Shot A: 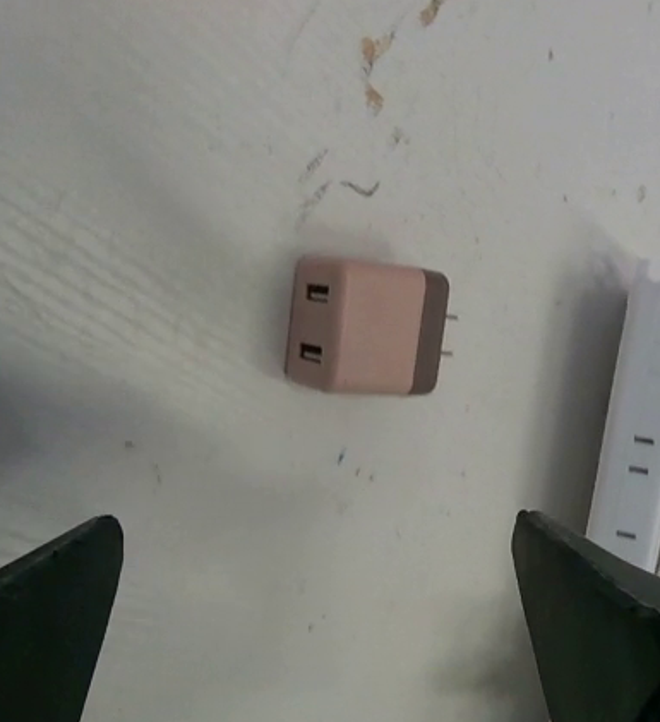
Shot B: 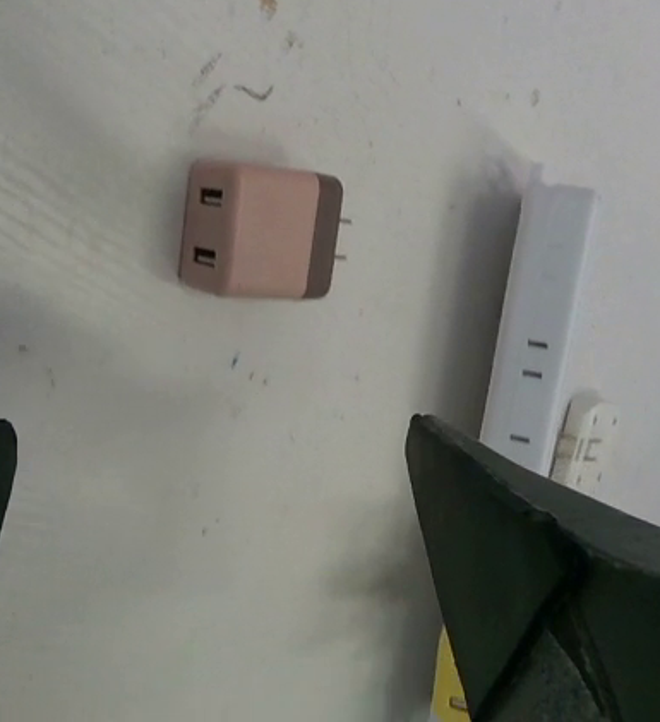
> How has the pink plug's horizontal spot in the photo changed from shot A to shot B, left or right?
left
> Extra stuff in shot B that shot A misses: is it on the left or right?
right
